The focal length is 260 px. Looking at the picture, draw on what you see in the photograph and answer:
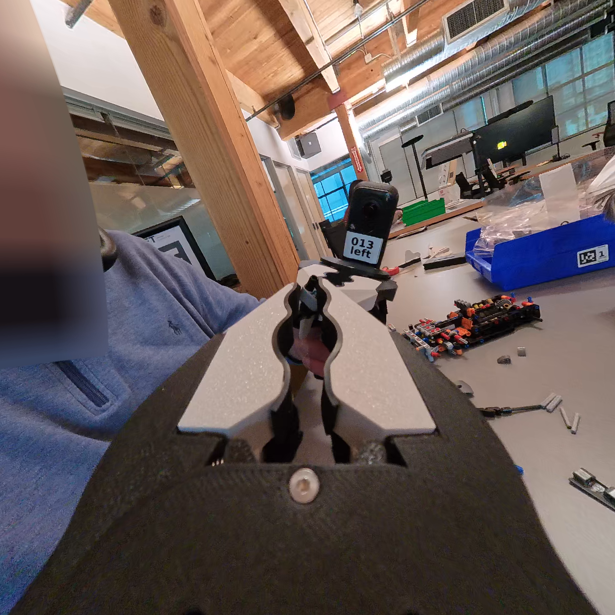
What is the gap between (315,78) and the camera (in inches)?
176.68

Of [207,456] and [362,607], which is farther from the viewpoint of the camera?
[207,456]

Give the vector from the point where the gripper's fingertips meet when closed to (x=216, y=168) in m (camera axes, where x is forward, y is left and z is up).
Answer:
(0.612, 0.270, 0.397)

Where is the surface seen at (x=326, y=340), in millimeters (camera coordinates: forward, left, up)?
(109, -8, -14)

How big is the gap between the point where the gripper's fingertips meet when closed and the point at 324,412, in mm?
275

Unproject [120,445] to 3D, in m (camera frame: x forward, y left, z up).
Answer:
(0.059, 0.043, -0.032)

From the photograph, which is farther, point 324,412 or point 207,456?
point 324,412

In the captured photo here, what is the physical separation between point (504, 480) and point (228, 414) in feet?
0.208

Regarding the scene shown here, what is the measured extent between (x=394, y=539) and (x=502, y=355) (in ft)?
1.338

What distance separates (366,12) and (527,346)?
504.4 cm

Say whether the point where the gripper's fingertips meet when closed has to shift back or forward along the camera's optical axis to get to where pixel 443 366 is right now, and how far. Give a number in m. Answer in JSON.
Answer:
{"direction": "forward", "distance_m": 0.229}

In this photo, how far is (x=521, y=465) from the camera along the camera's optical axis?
225mm

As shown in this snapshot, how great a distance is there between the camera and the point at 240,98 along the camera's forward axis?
3706 millimetres

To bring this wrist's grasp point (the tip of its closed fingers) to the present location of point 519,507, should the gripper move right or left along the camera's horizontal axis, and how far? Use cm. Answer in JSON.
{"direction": "right", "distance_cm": 4.1}

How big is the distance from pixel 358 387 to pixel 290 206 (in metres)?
5.095

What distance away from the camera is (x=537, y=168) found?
3558 millimetres

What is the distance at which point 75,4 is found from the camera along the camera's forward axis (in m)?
1.947

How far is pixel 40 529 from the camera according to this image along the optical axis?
0.649ft

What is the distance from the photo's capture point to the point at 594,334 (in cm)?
33.0

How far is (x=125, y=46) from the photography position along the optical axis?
7.418 feet

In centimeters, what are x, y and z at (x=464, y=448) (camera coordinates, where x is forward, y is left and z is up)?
(6.0, -3.6, -3.3)

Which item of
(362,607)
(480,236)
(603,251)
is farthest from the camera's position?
(480,236)

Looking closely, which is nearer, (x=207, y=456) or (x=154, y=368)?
(x=207, y=456)

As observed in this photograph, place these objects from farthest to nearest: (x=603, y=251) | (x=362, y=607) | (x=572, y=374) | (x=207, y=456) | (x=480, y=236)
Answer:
1. (x=480, y=236)
2. (x=603, y=251)
3. (x=572, y=374)
4. (x=207, y=456)
5. (x=362, y=607)

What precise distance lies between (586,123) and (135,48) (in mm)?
7772

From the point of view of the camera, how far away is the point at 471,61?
451.0cm

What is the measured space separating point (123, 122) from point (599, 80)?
25.779 ft
